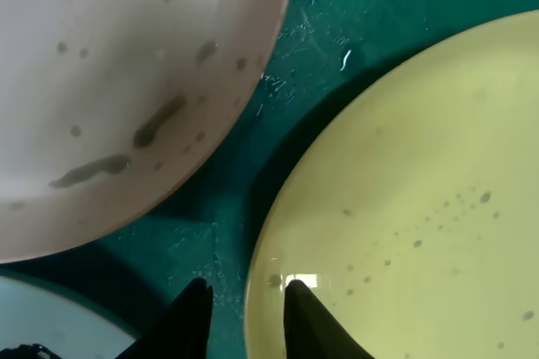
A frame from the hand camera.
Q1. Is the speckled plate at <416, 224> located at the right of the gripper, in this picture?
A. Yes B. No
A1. A.

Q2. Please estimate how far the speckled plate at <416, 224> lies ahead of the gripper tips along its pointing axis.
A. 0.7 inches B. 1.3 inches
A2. B.

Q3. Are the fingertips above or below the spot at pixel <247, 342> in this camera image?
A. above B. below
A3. A.

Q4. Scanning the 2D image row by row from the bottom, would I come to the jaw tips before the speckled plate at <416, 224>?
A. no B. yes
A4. B.

